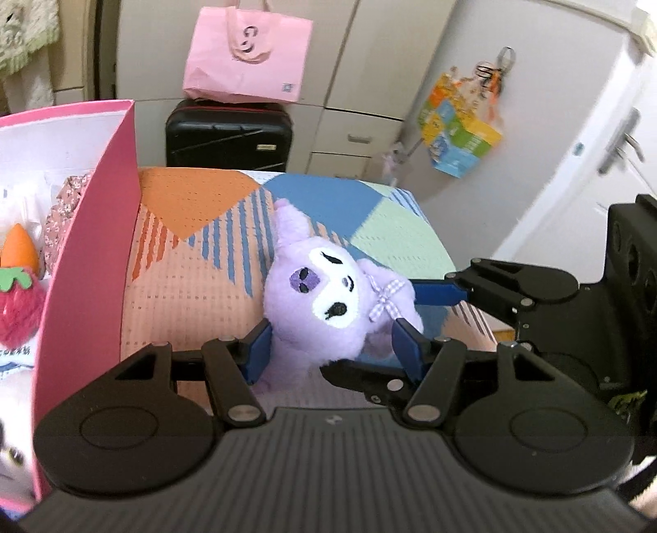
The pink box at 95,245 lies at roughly 0.137 m from the camera.
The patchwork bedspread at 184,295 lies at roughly 0.215 m from the camera.
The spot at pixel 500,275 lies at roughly 0.174 m from the camera.
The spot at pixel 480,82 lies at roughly 0.674 m from the camera.
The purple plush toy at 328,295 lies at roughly 0.142 m from the camera.
